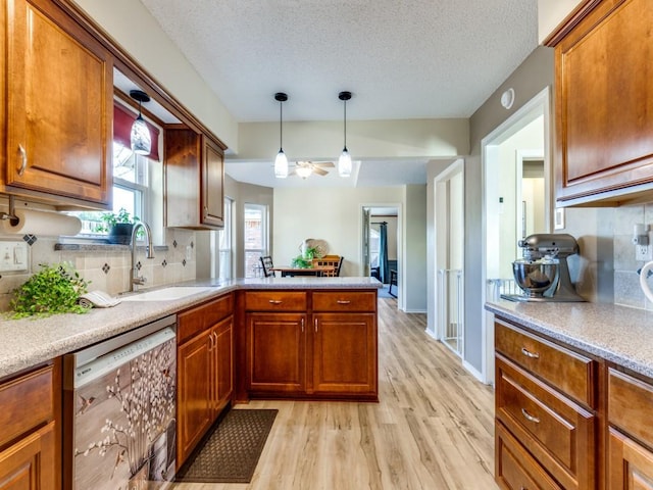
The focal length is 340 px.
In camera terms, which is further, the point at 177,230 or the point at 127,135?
the point at 177,230

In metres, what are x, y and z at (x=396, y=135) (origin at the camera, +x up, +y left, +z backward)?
(1.06, -0.68, -3.27)

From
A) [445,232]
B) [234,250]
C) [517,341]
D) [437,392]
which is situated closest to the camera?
[517,341]

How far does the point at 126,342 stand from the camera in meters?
1.29

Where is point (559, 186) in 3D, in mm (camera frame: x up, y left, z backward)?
(275, -1092, -1581)

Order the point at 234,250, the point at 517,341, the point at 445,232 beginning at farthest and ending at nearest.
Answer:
the point at 234,250, the point at 445,232, the point at 517,341

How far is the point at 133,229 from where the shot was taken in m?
2.14

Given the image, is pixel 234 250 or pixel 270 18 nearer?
pixel 270 18

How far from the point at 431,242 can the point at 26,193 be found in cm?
441

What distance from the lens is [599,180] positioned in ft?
4.38

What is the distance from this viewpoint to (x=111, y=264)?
202cm

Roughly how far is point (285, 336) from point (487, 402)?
1649mm

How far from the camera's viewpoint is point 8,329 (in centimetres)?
109

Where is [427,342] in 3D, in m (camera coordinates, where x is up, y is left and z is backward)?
(-1.25, -1.29, -4.32)

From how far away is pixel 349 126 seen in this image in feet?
10.8

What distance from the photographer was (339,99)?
9.35 ft

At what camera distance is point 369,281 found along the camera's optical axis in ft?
9.07

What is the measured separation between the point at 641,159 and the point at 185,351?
2.10m

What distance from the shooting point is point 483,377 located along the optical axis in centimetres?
296

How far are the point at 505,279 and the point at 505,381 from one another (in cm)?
161

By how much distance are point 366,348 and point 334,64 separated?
2.07m

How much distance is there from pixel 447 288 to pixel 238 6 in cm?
379

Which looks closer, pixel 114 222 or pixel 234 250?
pixel 114 222
